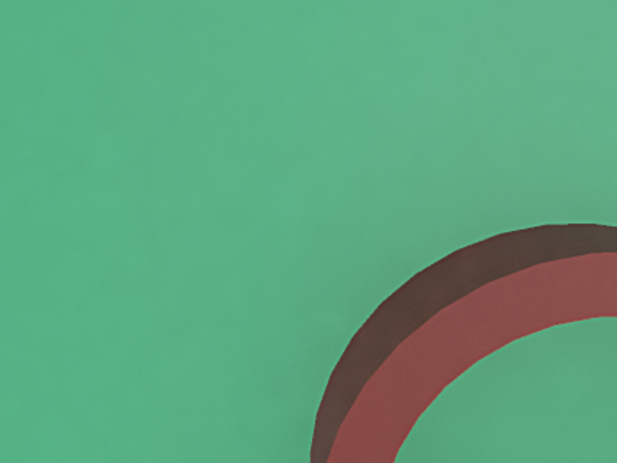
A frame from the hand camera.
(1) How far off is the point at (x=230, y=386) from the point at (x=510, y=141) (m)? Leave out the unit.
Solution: 0.069
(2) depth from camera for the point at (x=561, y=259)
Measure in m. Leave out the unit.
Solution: 0.134
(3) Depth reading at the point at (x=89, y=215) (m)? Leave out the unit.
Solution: 0.154
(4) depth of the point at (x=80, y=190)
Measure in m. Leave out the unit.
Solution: 0.153
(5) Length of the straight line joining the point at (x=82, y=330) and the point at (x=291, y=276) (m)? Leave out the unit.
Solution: 0.041
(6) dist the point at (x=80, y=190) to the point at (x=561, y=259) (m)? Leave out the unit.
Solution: 0.084
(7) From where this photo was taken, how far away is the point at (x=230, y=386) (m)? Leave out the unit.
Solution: 0.161
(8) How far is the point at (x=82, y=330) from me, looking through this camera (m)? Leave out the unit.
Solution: 0.158
